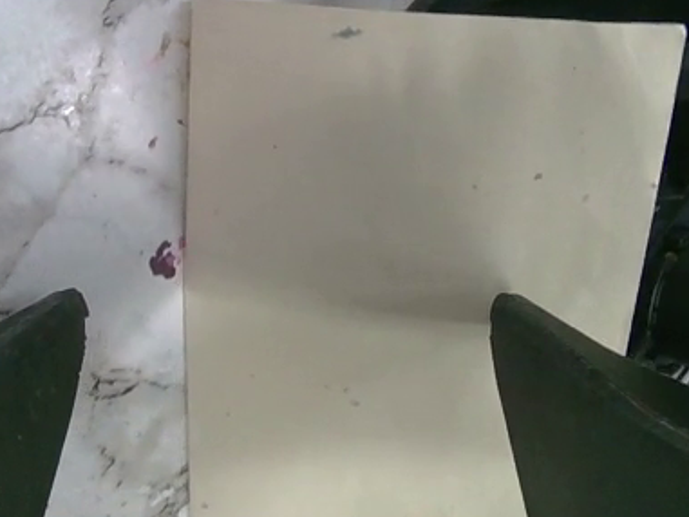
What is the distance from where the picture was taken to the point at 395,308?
6.53 inches

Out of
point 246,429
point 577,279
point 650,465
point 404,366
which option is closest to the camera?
point 650,465

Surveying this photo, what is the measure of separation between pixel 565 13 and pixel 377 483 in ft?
0.397

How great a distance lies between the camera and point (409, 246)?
15.9 cm

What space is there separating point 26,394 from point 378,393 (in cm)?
8.5

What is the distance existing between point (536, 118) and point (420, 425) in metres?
0.079

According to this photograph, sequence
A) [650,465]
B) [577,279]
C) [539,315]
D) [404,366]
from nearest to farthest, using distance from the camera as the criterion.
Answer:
1. [650,465]
2. [539,315]
3. [577,279]
4. [404,366]

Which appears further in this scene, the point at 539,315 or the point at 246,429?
the point at 246,429

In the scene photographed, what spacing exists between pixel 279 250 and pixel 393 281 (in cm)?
2.9

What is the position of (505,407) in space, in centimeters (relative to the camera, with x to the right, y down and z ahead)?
(3.1, 2.9, 14.2)

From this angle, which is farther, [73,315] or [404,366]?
[404,366]

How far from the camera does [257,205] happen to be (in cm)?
17.0

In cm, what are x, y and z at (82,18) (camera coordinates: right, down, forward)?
(-5.7, -5.2, 15.0)

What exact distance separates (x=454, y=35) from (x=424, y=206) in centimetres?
3.7

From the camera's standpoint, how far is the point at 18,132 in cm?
14.8

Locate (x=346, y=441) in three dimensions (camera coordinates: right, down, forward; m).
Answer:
(0.000, 0.047, 0.184)

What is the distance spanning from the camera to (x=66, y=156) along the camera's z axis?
155 millimetres

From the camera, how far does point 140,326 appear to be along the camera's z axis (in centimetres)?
17.9

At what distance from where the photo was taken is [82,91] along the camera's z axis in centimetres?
15.4

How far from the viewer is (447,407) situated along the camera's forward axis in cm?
17.0

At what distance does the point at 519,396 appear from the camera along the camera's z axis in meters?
0.132

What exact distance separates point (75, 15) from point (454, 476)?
138 millimetres
